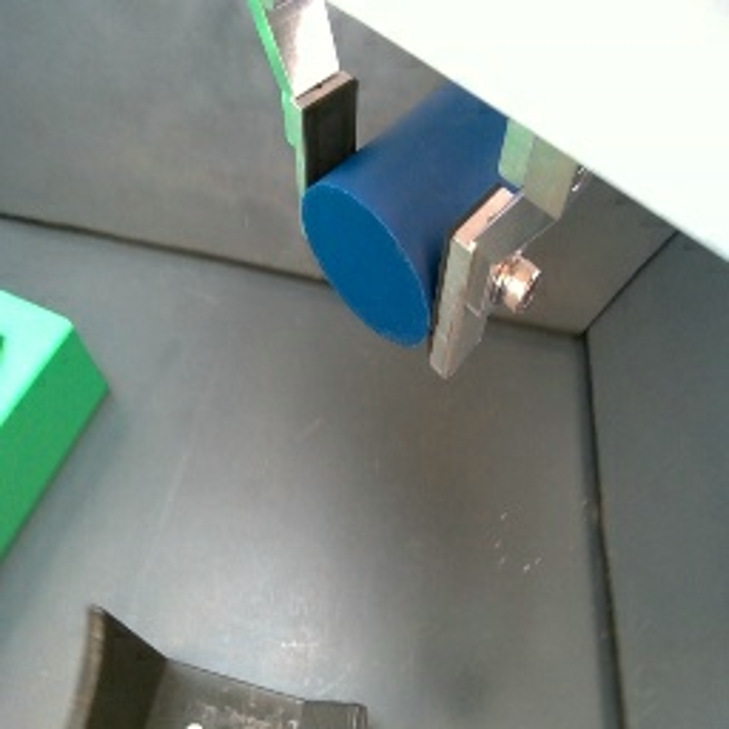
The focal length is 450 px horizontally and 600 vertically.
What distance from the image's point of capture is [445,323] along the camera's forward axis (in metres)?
0.122

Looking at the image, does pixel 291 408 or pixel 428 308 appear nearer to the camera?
pixel 428 308

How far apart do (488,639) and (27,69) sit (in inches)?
17.72

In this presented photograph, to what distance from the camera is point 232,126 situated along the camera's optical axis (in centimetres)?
32.9

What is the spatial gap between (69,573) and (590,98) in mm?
287

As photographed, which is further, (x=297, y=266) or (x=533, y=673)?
(x=297, y=266)

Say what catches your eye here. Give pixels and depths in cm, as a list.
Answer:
- fixture (200, 699): 21.0 cm
- board (41, 400): 25.1 cm

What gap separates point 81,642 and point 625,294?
36.1 cm

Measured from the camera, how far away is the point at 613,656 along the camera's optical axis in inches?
8.83

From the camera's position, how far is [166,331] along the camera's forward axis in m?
0.322

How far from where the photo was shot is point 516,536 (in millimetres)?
253

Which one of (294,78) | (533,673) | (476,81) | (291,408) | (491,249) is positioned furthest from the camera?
(291,408)

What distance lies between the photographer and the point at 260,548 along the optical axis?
0.250 m

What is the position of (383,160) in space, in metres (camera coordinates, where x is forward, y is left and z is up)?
(0.135, -0.008, 0.047)

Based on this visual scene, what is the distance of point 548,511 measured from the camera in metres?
0.260

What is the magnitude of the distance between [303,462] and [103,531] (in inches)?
4.63

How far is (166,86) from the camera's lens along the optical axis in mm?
333

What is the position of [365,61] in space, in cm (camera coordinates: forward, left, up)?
(30.6, -0.7, 15.9)
